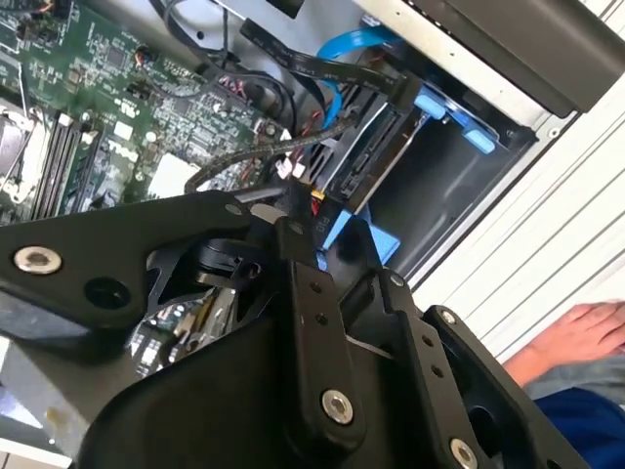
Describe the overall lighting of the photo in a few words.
Bright, with a washed-out white surface

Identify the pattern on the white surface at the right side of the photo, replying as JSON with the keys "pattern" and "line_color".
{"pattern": "parallel lines", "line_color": "gray"}

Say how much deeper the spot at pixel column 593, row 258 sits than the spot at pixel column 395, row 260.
Approx. 0.157 metres

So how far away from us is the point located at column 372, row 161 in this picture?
Approx. 0.205 metres

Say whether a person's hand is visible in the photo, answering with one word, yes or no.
Yes

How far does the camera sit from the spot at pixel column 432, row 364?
Approx. 0.086 metres

